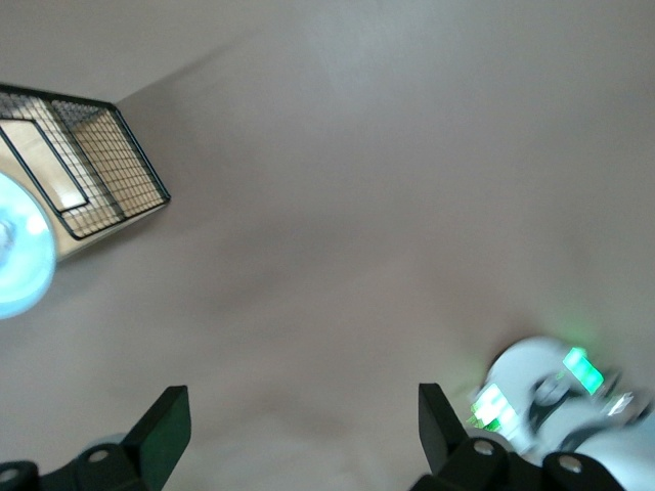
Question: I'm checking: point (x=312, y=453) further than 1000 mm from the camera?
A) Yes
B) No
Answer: B

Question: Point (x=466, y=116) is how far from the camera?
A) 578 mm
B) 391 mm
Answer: A

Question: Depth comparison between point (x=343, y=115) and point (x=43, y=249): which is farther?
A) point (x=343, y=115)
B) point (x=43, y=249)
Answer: A

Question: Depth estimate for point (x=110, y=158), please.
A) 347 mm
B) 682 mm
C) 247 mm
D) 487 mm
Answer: D

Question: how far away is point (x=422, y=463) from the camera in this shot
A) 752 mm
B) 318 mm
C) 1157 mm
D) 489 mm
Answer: A

